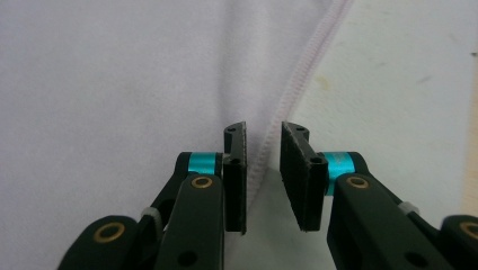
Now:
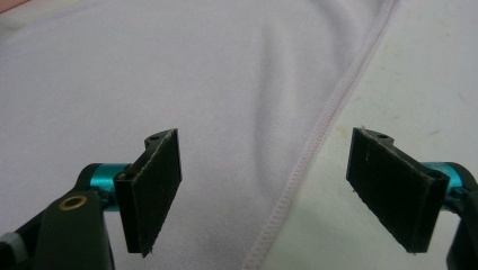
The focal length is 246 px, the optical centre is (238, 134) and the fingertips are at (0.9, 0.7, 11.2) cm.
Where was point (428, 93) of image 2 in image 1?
[418, 35]
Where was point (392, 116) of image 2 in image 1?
[379, 62]
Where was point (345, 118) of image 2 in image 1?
[326, 67]
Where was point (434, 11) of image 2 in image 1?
out of view
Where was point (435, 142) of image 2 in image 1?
[425, 90]
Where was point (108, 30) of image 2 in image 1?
out of view
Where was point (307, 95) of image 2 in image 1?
[281, 40]
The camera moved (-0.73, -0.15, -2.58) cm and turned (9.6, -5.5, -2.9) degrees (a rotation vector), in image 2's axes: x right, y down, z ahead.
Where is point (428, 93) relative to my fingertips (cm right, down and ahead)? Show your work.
In image 1: (418, 35)
Lens distortion: small
With the camera's turn undone = (418, 35) rotated by (-9.6, 5.5, 2.9) degrees = (451, 84)
Parallax in x = 451 − 428 = 23 px
Pixels from centre = 451 − 238 = 213 px
Depth = (focal length × move right − pixels from centre × move ahead) ÷ parallax = (246 × (-0.73) − 213 × (-2.58)) ÷ 23 = (-179.58 − (-549.54)) ÷ 23 = 369.96 ÷ 23 = 16.1 cm
Right of the camera ≈ 12.6 cm
Down from the camera ≈ -2.7 cm
From the fingertips = (right, down, depth) − fingertips = (12.6, -2.7, 16.1) − (0.9, 0.7, 11.2) = (11.7, -3.4, 4.9) cm
Between the fingers? no
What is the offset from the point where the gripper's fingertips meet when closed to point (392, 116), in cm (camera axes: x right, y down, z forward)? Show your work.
In image 1: (379, 62)
Lens distortion: small, but there's too little parallax to triangulate reliably
Depth ≈ 16.1 cm
Right of the camera = (x − centre x) × depth ÷ focal length = (392 − 238) × 16.1 ÷ 246 = 10.1 cm
Down from the camera = (y − centre y) × depth ÷ focal length = (116 − 134) × 16.1 ÷ 246 = -1.2 cm
From the fingertips = (right, down, depth) − fingertips = (10.1, -1.2, 16.1) − (0.9, 0.7, 11.2) = (9.2, -1.9, 4.9) cm
Between the fingers? no
